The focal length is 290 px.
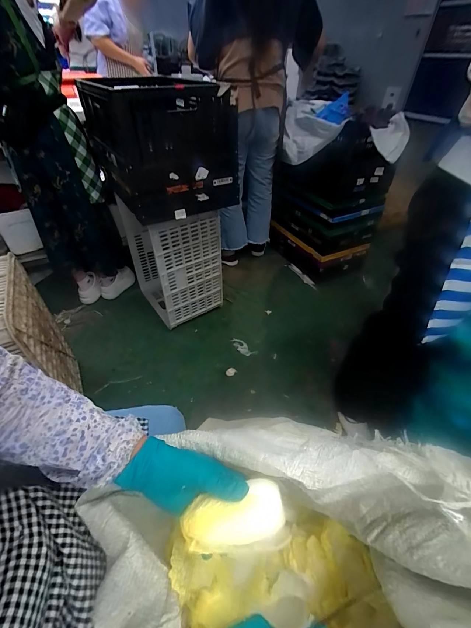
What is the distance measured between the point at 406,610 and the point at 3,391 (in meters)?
0.443

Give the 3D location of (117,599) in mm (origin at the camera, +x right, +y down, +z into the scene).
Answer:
(-138, 331, 331)

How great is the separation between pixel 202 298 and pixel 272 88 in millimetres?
1446

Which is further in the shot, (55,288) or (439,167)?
(55,288)

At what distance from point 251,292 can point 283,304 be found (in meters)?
0.227

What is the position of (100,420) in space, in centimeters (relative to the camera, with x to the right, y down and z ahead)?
(-16.2, 12.8, 34.2)

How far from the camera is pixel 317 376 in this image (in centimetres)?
126.5

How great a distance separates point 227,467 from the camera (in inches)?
14.19

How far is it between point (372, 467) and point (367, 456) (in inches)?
0.44

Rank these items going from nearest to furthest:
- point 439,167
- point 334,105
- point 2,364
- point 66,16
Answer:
point 2,364 → point 439,167 → point 66,16 → point 334,105

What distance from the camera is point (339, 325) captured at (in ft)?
5.085

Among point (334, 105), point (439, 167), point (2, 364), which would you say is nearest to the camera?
point (2, 364)

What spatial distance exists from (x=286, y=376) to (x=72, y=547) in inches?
41.29

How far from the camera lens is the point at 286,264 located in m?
2.212

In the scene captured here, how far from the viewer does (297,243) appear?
86.09 inches

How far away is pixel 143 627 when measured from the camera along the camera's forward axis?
12.00 inches

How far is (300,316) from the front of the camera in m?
1.727

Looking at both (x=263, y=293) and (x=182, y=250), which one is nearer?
(x=182, y=250)

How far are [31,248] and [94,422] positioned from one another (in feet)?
5.974

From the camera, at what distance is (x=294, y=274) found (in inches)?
84.38

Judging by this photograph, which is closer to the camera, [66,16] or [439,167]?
[439,167]

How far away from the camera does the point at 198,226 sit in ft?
4.340

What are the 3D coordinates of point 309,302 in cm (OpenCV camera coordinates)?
(47.4, -7.2, 182.9)
